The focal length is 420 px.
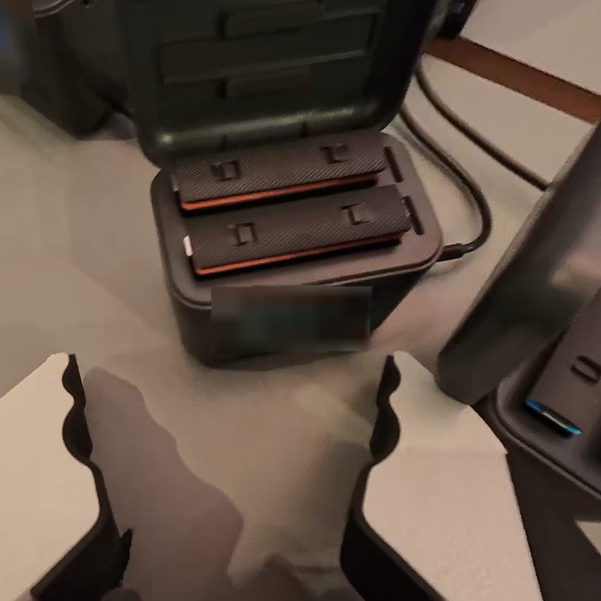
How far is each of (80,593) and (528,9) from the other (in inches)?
12.36

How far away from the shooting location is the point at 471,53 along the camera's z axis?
24.3 cm

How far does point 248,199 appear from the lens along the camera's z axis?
0.12 meters

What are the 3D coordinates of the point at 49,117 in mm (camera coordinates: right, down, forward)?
(-113, -79, 186)

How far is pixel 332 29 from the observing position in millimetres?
120

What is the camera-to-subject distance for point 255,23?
11.1 centimetres

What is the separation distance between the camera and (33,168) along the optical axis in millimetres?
174

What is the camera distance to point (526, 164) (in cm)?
21.5

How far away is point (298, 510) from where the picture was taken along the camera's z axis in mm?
129

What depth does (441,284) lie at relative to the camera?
17.9 cm

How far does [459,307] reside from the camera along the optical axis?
17.6 centimetres

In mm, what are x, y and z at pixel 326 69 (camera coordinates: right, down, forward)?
(5, -59, 128)

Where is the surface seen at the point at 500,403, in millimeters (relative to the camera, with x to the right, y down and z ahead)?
(45, 26, 103)
